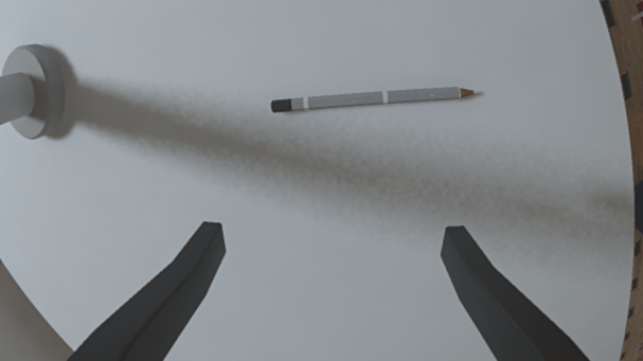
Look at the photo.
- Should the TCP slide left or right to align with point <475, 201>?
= right
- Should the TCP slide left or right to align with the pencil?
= right
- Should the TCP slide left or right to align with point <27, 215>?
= left
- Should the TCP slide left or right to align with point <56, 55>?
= left
